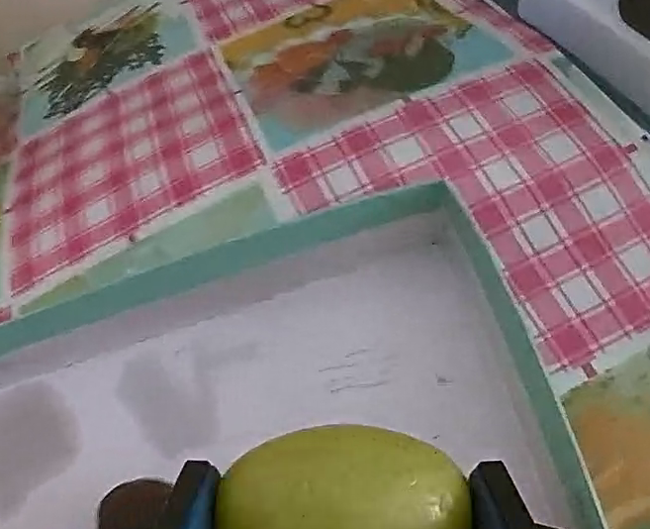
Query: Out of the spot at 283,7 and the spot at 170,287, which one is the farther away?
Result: The spot at 283,7 is farther.
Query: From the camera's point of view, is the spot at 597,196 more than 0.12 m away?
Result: Yes.
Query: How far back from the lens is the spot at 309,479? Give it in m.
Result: It's roughly 0.103 m from the lens.
